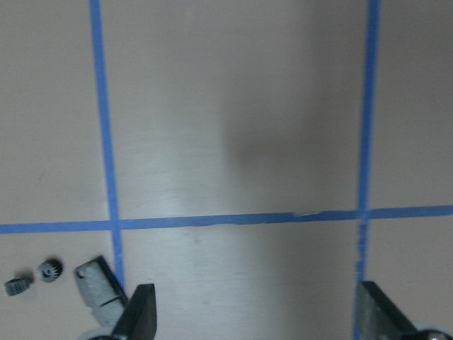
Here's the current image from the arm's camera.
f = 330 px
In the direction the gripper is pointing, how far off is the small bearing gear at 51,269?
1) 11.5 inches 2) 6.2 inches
2) 6.2 inches

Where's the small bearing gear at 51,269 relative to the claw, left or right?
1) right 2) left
2) left

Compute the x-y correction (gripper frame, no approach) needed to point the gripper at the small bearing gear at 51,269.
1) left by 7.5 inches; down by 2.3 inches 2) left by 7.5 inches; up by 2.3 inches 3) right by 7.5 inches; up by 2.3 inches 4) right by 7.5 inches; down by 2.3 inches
1) left by 7.5 inches; down by 2.3 inches

